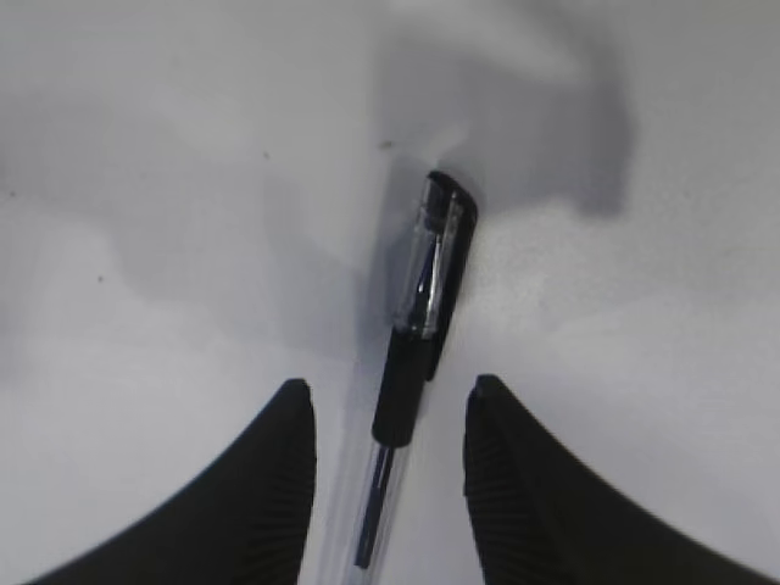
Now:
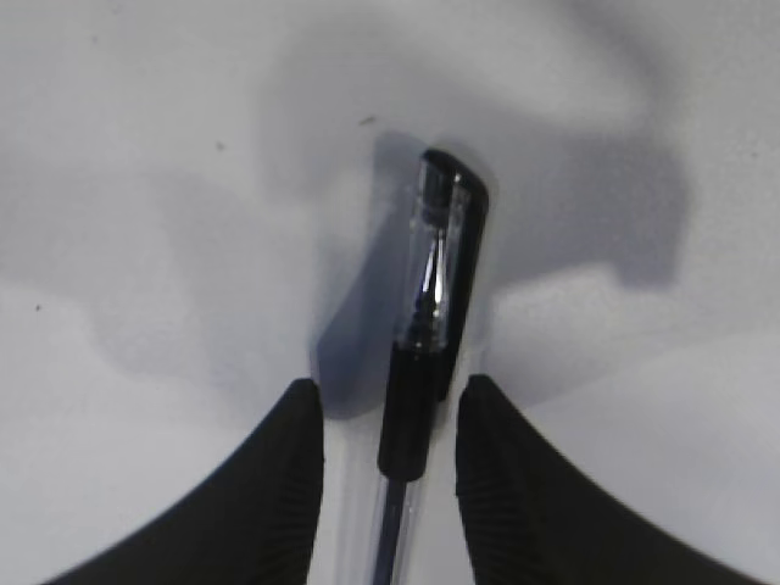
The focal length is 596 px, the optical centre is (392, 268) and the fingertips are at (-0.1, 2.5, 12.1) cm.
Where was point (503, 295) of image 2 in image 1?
[482, 294]
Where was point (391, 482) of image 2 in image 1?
[383, 447]
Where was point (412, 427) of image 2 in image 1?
[404, 402]
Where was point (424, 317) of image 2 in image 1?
[420, 305]
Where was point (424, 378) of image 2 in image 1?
[417, 358]
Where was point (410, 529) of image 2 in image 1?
[395, 494]
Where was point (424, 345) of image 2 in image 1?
[419, 328]
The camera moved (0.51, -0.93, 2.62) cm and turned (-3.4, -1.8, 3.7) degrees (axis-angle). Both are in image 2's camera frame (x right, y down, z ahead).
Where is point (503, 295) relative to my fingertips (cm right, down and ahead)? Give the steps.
In image 1: (482, 294)
Lens distortion: small
With the camera's turn undone = (482, 294) rotated by (3.4, 1.8, -3.7) degrees = (502, 252)
Parallax in y = 252 − 295 = -43 px
Pixels from centre = 252 − 268 = -16 px
Depth = (focal length × move down − pixels from centre × move ahead) / parallax = (596 × (-0.93) − (-16) × 2.62) / (-43) = (-554.28 − (-41.92)) / (-43) = -512.36 / (-43) = 11.9 cm
Right of the camera = (x − centre x) × depth / focal length = (503 − 392) × 11.9 / 596 = 2.2 cm
Down from the camera = (y − centre y) × depth / focal length = (295 − 268) × 11.9 / 596 = 0.5 cm
Offset = (right, down, depth) − fingertips = (2.2, 0.5, 11.9) − (-0.1, 2.5, 12.1) = (2.3, -2.0, -0.2) cm
Between the fingers? no
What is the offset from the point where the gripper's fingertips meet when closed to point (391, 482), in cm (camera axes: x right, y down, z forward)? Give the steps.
In image 1: (383, 447)
Lens distortion: small
With the camera's turn undone = (383, 447) rotated by (3.4, 1.8, -3.7) degrees = (412, 409)
Parallax in y = 409 − 482 = -73 px
Pixels from centre = 409 − 268 = 141 px
Depth = (focal length × move down − pixels from centre × move ahead) / parallax = (596 × (-0.93) − 141 × 2.62) / (-73) = (-554.28 − 369.42) / (-73) = -923.7 / (-73) = 12.7 cm
Right of the camera = (x − centre x) × depth / focal length = (391 − 392) × 12.7 / 596 = 0.0 cm
Down from the camera = (y − centre y) × depth / focal length = (482 − 268) × 12.7 / 596 = 4.6 cm
Offset = (right, down, depth) − fingertips = (0.0, 4.6, 12.7) − (-0.1, 2.5, 12.1) = (0.1, 2.1, 0.6) cm
Between the fingers? no
